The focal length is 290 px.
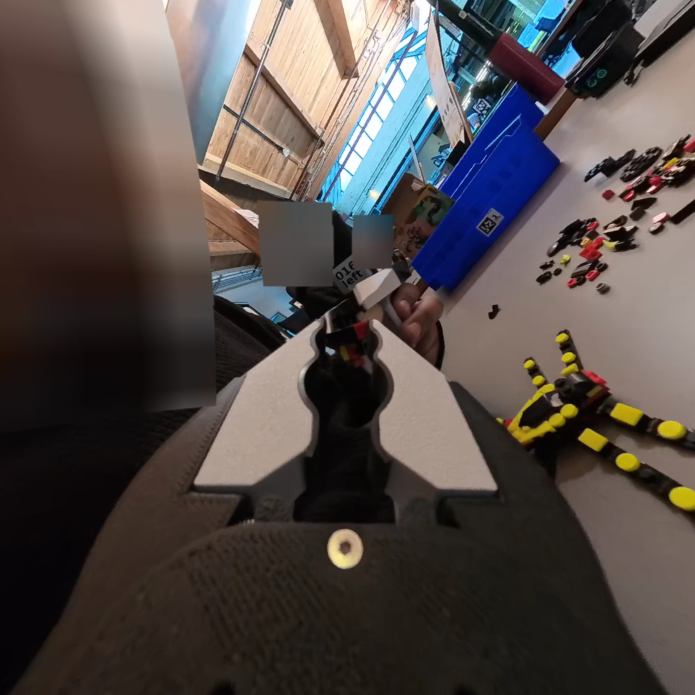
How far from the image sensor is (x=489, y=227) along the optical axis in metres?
0.53

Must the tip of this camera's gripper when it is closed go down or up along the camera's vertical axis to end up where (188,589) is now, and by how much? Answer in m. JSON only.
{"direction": "down", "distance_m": 0.052}

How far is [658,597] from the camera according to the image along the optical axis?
106mm

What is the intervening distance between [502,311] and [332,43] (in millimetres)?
5899

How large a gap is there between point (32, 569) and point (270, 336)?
0.819ft

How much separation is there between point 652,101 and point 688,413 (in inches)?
16.63

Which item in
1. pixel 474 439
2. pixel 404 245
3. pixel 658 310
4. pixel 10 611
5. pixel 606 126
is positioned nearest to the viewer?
pixel 474 439

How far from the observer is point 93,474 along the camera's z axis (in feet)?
0.54

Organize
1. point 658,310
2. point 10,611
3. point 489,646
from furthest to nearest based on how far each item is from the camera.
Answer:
point 658,310 > point 10,611 > point 489,646

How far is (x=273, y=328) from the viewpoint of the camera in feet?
1.28

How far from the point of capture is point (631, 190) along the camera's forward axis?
26.2 centimetres

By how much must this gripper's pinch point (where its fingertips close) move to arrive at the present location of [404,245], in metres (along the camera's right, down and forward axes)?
(0.128, -0.214, 0.502)

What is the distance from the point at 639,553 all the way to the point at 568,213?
367 millimetres

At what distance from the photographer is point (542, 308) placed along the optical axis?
0.915 feet

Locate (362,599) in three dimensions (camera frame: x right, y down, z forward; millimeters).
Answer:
(2, 38, 44)

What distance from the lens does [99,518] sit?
6.05 inches

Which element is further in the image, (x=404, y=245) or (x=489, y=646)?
(x=404, y=245)

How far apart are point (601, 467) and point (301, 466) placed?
0.17m

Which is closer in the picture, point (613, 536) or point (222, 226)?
point (613, 536)

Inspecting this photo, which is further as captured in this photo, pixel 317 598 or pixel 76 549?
pixel 76 549

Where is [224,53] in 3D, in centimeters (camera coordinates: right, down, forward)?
(-82.7, -197.3, 195.6)

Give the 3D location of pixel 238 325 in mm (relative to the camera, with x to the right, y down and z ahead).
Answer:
(-124, -24, 331)

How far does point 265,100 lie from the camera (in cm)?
379.2

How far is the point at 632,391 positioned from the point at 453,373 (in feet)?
0.67

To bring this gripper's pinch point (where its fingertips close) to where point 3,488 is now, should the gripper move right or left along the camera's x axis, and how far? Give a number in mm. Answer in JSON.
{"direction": "left", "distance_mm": 170}

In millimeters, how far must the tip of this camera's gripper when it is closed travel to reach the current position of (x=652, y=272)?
209

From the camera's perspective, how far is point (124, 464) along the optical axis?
173mm
